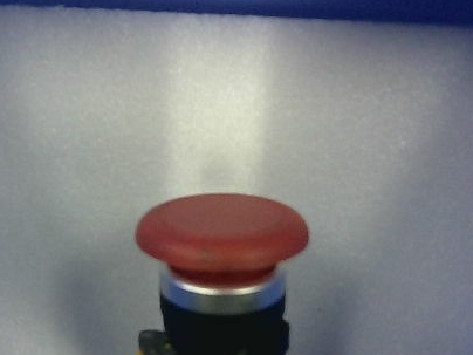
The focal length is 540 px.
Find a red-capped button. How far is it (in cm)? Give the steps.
Position in the image: (217, 238)
Edges: (136, 239), (308, 239)
Size in the image = 308 - 136 = 172 px
Real size ≈ 4.4 cm
Depth = focal length × real size / size in the image = 540 × 4.4 / 172 = 13.8 cm
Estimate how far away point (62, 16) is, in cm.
13.9
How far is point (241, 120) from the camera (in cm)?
14.7
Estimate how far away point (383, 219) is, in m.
0.155
